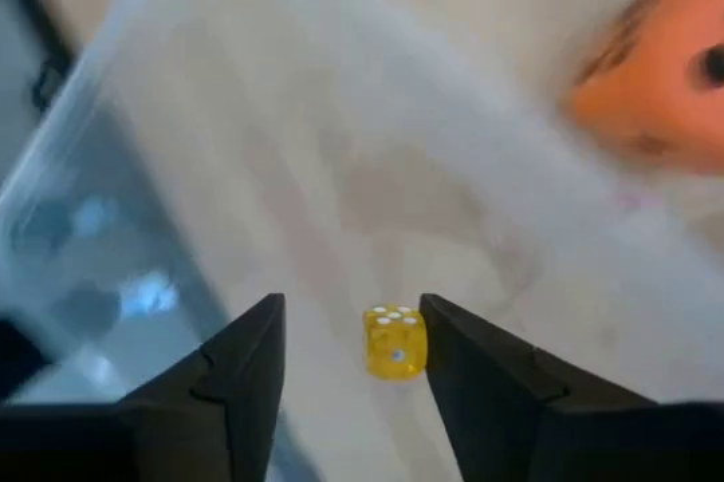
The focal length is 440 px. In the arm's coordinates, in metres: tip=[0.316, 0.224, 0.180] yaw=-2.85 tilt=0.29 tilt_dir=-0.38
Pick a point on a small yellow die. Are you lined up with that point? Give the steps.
Small yellow die: at (396, 343)
Spot straight below the gripper: (359, 313)
Gap right in the picture ≈ 0.010 m
Gap up in the picture ≈ -0.003 m
Picture right, in the arm's axes = (cos(yaw), sin(yaw)) = (cos(-2.85), sin(-2.85)) = (-0.958, -0.287)
Picture up, in the arm's axes = (-sin(yaw), cos(yaw)) = (0.287, -0.958)
Move = gap right · picture right + gap up · picture up = 0.010 · (-0.958, -0.287) + (-0.003) · (0.287, -0.958) = (-0.010, 0.000) m
Goal = tip + move = (0.316, 0.224) + (-0.010, 0.000) = (0.306, 0.224) m
Distance to move = √((-0.010)² + 0.000²) = 0.010 m
Lined up (within 0.02 m)? 0.010 < 0.02, so yes
